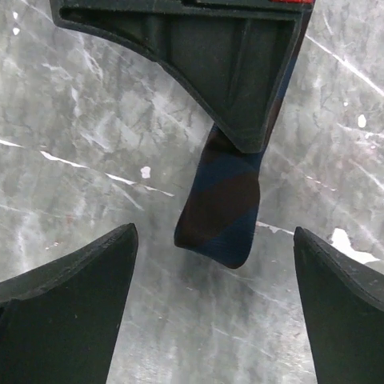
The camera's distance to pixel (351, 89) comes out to 9 in.
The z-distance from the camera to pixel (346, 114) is 9 in.
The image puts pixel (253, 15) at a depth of 5 in.
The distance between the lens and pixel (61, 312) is 3 in.
